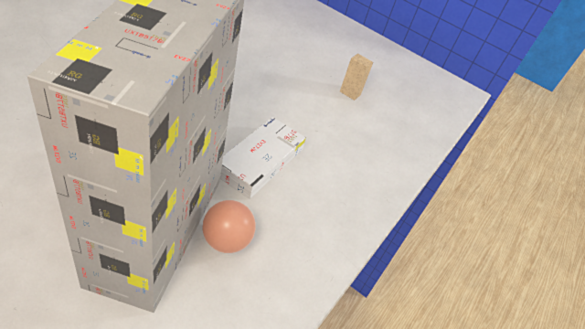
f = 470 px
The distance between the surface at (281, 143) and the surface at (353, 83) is 7.5 inches.
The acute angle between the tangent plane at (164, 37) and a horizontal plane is 0°.
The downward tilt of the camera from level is 46°.
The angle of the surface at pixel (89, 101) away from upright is 1°.
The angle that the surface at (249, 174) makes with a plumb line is 90°.
